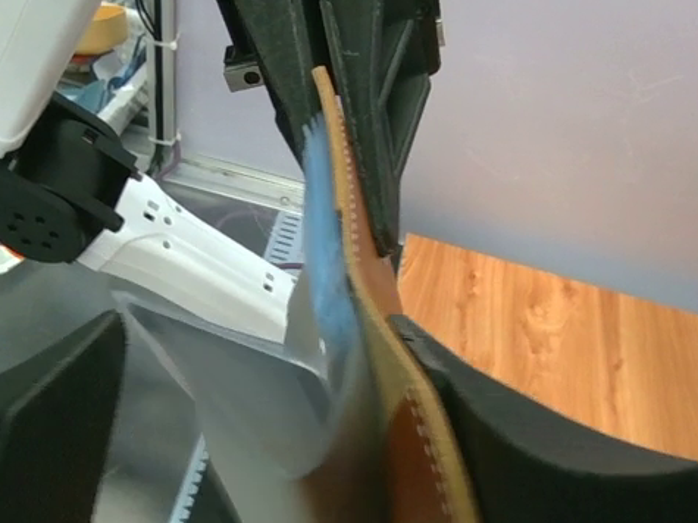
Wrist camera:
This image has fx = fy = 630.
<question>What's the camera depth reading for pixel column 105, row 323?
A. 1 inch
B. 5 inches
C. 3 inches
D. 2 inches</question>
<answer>B</answer>
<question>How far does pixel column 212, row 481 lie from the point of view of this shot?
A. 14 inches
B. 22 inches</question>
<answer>B</answer>
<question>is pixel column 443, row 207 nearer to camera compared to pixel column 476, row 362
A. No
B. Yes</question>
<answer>A</answer>
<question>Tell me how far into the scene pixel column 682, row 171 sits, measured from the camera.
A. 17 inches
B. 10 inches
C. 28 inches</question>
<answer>C</answer>
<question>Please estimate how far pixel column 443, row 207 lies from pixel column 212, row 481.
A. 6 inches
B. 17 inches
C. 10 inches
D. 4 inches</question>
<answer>B</answer>
